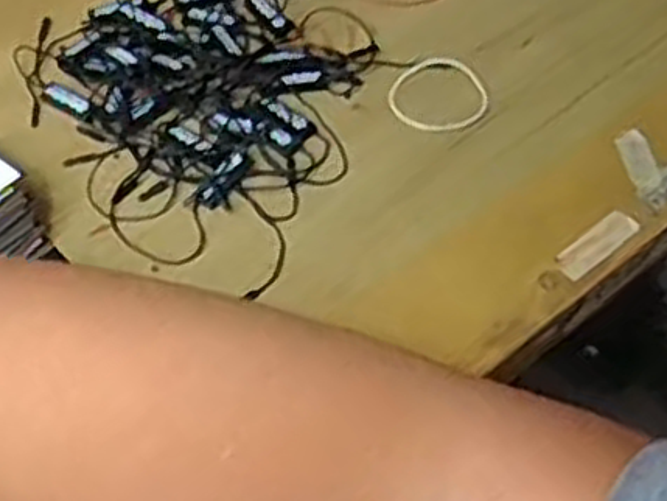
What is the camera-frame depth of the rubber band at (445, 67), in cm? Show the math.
Opposite edges: (386, 96), (490, 96)
True span across the line of sight ≈ 4.3 cm
Span in the image = 490 - 386 = 104 px
Focal length ≈ 1050 px
Depth = focal length × true span / span in the image = 1050 × 4.3 / 104 = 43.4 cm
